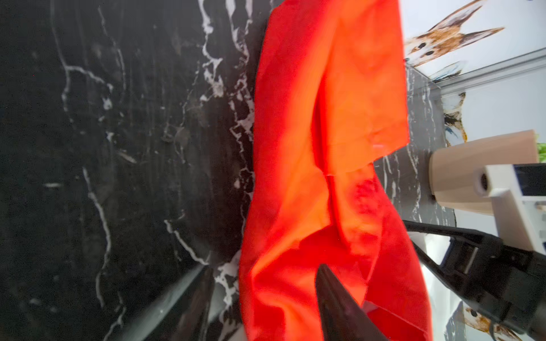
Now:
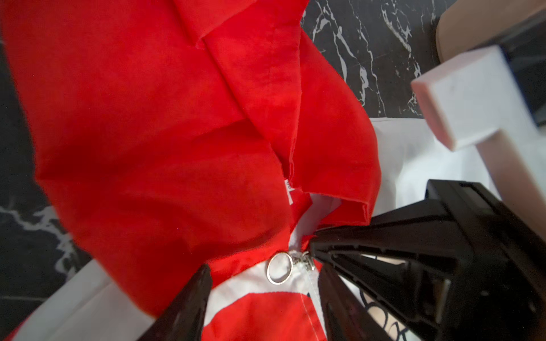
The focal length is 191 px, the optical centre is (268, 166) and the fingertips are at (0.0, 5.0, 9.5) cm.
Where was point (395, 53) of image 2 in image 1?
[410, 174]
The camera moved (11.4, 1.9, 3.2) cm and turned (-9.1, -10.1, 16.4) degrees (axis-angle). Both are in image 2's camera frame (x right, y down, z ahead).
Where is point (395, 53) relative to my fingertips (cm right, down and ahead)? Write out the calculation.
Match in image 1: (410, 174)
Lens distortion: small
Corrected for the turn = (410, 174) rotated by (9.1, 10.1, -16.4) degrees = (466, 88)
Parallax in x = 466 - 395 = 71 px
Pixels from centre = 466 - 268 = 198 px
Depth = (focal length * move right - pixels from centre * move ahead) / parallax = (191 * 11.4 - 198 * 3.2) / 71 = (2177.4 - 633.6) / 71 = 1543.8 / 71 = 21.7 cm
Right of the camera ≈ 14.5 cm
Down from the camera ≈ -12.0 cm
Offset = (right, down, depth) - fingertips = (14.5, -12.0, 21.7) - (0.0, 5.0, 9.5) = (14.5, -17.0, 12.2) cm
Between the fingers? no
